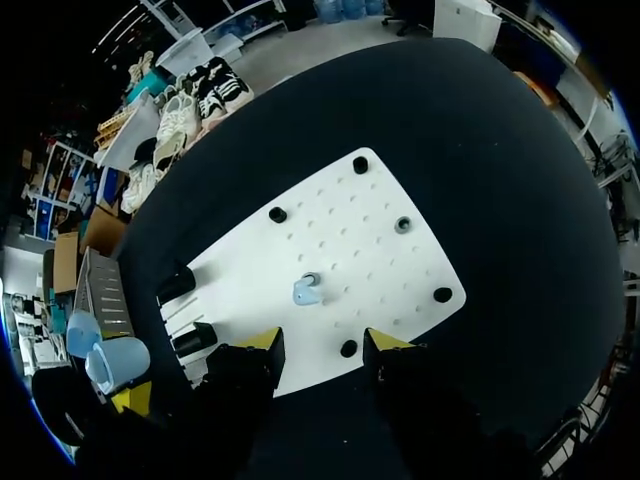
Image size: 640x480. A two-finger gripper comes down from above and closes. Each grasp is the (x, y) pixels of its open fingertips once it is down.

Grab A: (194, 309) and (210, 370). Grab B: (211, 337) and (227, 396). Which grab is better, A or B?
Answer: A

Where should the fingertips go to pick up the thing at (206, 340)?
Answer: [[192, 320], [211, 359]]

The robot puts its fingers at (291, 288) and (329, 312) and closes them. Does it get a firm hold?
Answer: Yes

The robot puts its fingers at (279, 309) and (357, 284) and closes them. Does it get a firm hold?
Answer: Yes

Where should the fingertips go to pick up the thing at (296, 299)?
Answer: [[298, 309], [333, 282]]

